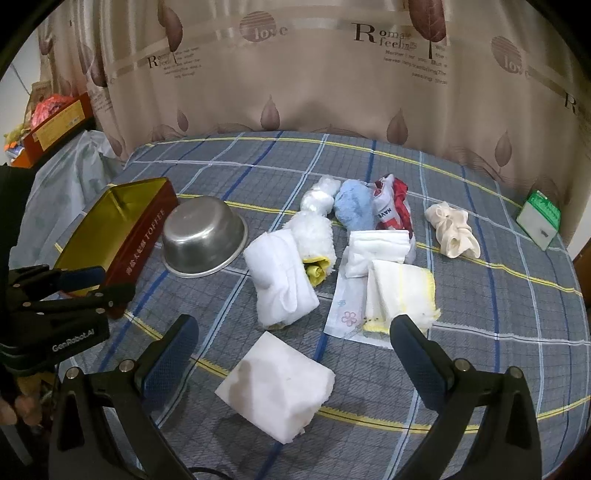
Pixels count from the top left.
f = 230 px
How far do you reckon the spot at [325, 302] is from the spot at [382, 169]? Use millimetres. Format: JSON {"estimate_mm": 287}
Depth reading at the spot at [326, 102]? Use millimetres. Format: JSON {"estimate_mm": 402}
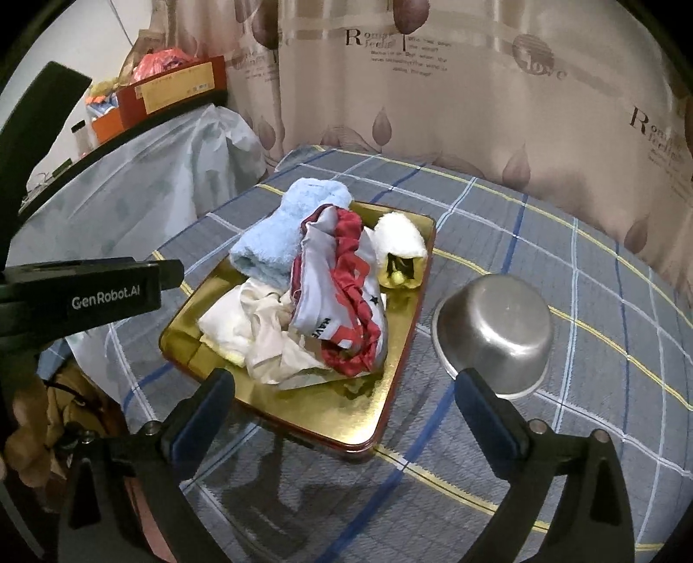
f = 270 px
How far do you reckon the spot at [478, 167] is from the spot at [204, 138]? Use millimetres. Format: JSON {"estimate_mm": 760}
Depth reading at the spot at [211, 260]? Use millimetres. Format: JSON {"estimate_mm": 307}
